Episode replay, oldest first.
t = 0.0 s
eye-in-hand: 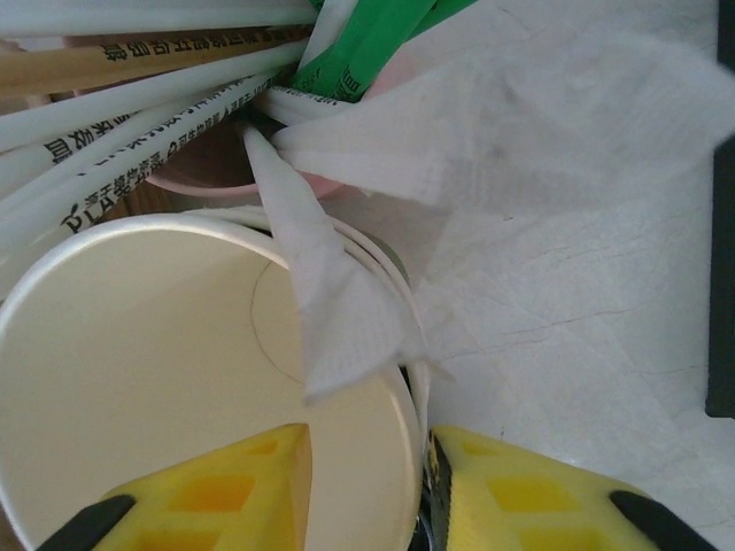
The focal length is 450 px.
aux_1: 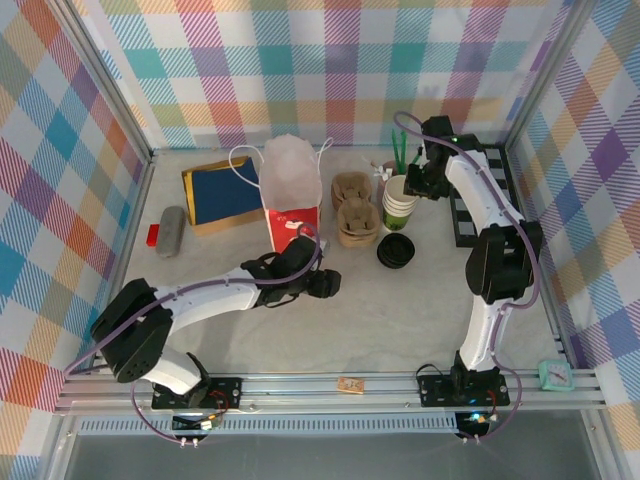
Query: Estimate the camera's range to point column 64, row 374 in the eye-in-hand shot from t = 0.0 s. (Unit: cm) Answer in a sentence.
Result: The camera is separated from point column 64, row 374 in the eye-in-hand shot from t = 0.0 s by 10.3 cm.
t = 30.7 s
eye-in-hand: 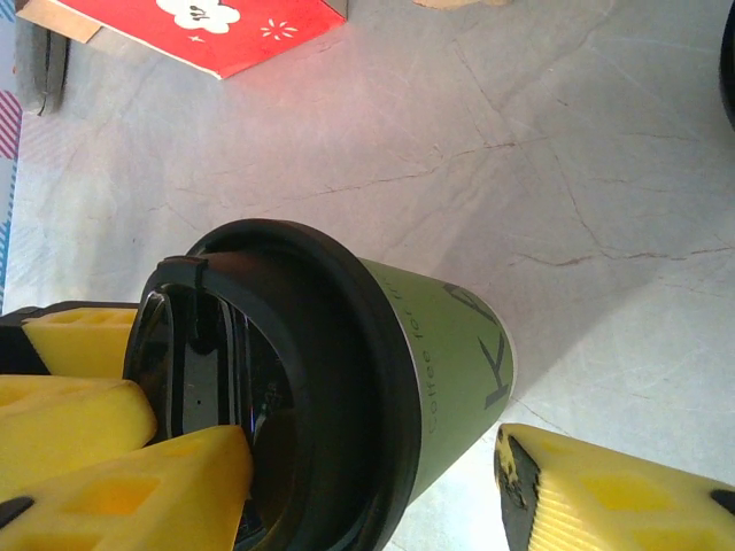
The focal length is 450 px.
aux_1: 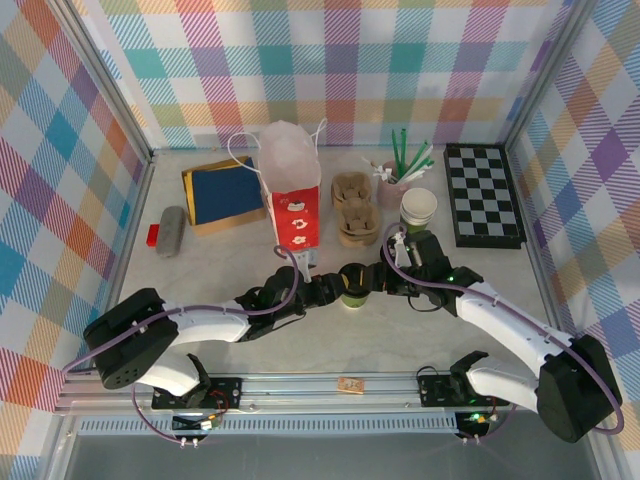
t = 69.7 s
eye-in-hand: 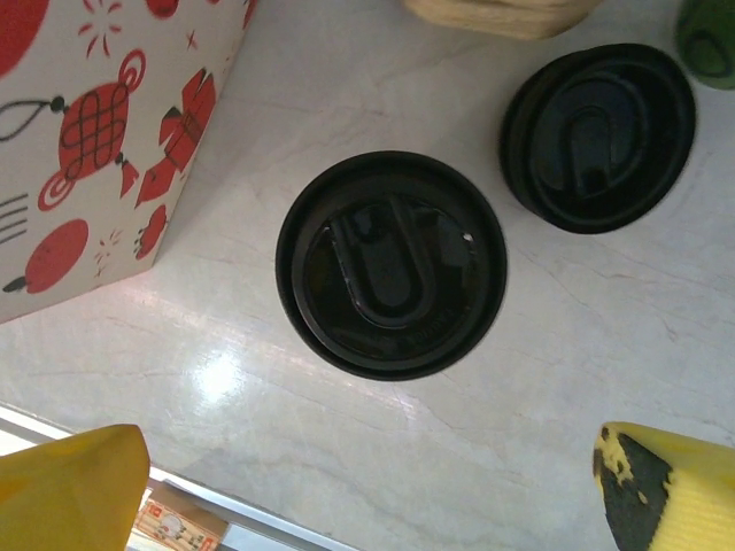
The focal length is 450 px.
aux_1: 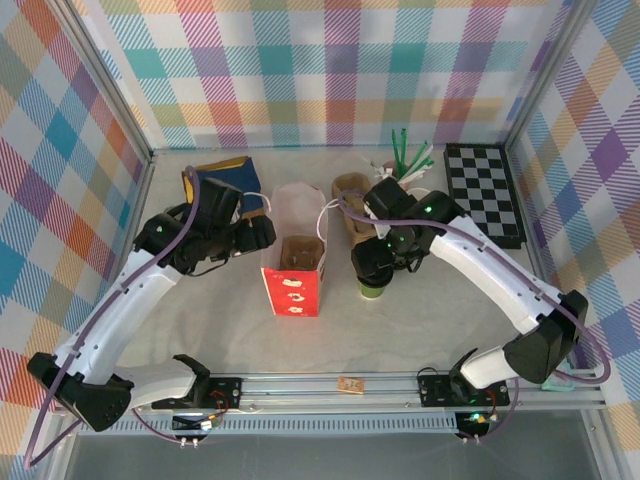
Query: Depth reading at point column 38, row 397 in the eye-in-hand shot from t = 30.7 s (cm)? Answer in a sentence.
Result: Along the camera's viewing axis, point column 38, row 397 in the eye-in-hand shot from t = 30.7 s is 10.4 cm out.
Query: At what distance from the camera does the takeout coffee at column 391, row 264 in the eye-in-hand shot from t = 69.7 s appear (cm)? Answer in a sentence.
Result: Relative to the camera, the takeout coffee at column 391, row 264 in the eye-in-hand shot from t = 69.7 s sits at a depth of 16.0 cm.
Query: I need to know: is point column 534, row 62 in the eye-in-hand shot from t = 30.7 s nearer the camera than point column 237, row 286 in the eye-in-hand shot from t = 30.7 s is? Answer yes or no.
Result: No
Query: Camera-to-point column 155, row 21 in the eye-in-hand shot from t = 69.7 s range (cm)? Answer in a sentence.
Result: Along the camera's viewing axis, point column 155, row 21 in the eye-in-hand shot from t = 69.7 s is 16.1 cm out.
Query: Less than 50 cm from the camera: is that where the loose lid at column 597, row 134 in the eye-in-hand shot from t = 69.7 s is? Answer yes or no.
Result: Yes
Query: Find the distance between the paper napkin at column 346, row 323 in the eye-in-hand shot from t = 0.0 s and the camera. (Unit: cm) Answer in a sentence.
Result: The camera sees the paper napkin at column 346, row 323 in the eye-in-hand shot from t = 0.0 s at a depth of 8.1 cm.
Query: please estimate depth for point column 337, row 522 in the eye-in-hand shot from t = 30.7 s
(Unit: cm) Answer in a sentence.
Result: The estimated depth of point column 337, row 522 in the eye-in-hand shot from t = 30.7 s from the camera is 8.4 cm.
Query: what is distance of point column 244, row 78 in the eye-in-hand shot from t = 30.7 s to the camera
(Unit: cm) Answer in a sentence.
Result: Point column 244, row 78 in the eye-in-hand shot from t = 30.7 s appears at a camera distance of 29.1 cm.
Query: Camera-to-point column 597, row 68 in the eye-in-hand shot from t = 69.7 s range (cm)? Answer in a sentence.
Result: The z-distance from the camera to point column 597, row 68 in the eye-in-hand shot from t = 69.7 s is 20.8 cm.
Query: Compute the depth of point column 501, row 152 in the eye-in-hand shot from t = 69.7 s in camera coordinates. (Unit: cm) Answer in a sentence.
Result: From the lens, point column 501, row 152 in the eye-in-hand shot from t = 69.7 s is about 24.5 cm away.
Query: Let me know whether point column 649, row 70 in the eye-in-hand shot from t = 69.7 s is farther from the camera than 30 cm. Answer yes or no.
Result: No
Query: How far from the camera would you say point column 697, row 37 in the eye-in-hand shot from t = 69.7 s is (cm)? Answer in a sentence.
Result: The distance from the camera to point column 697, row 37 in the eye-in-hand shot from t = 69.7 s is 21.9 cm.
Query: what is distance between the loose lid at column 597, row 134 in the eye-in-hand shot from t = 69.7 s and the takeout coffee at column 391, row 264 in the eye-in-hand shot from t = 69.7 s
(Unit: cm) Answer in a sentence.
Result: Taking depth into account, the loose lid at column 597, row 134 in the eye-in-hand shot from t = 69.7 s and the takeout coffee at column 391, row 264 in the eye-in-hand shot from t = 69.7 s are 15.4 cm apart.
